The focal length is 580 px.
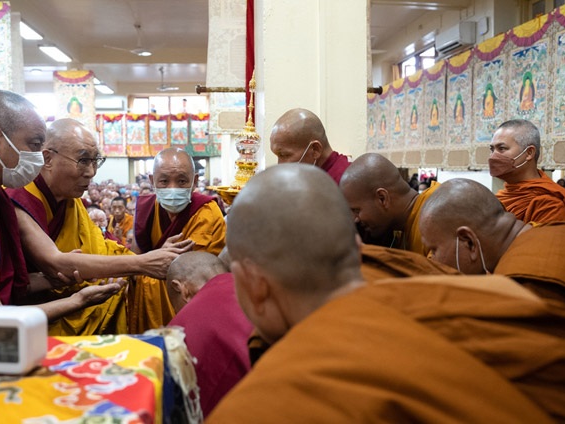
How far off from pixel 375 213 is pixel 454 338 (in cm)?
176

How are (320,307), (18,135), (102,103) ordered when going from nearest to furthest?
(320,307), (18,135), (102,103)

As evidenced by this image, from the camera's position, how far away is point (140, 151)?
1761 cm

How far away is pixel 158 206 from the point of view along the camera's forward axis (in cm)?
349

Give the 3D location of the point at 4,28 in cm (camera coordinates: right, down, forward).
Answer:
(-360, -238, 745)

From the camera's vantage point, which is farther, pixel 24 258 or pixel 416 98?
pixel 416 98

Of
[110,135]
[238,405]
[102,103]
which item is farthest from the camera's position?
[102,103]

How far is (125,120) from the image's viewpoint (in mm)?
17401

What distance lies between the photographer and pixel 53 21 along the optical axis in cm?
1088

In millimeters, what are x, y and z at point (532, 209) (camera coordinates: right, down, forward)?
(1452, -15, 3387)

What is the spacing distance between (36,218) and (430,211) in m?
1.82

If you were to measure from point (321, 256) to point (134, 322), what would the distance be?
2333 mm

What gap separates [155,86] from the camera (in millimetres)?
19236

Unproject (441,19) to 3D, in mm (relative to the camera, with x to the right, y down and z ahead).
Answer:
(2776, -3363, 10159)

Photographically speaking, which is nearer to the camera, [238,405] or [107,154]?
[238,405]

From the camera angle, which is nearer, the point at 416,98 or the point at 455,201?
the point at 455,201

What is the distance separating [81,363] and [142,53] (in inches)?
439

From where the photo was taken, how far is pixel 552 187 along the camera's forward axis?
136 inches

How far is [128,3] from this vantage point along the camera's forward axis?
995 centimetres

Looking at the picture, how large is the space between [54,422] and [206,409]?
0.91 m

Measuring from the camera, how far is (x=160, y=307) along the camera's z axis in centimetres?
324

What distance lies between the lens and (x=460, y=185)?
2.09 meters

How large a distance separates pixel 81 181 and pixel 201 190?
8.16 m
